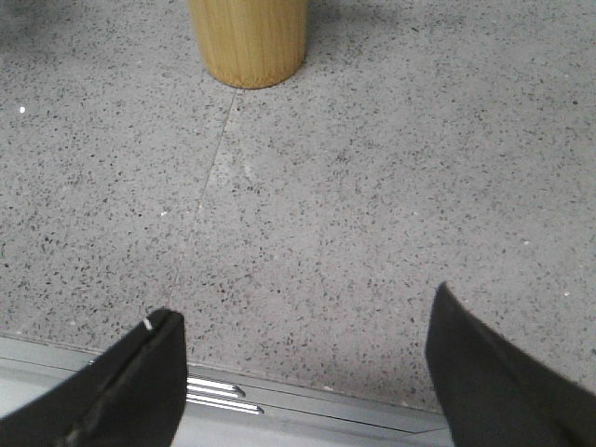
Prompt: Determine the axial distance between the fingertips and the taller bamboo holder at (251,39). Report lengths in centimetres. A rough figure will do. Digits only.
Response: 22

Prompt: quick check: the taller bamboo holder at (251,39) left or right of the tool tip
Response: left

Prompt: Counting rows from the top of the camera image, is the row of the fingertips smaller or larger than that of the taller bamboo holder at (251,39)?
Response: larger

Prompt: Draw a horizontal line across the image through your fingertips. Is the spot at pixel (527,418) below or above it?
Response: below

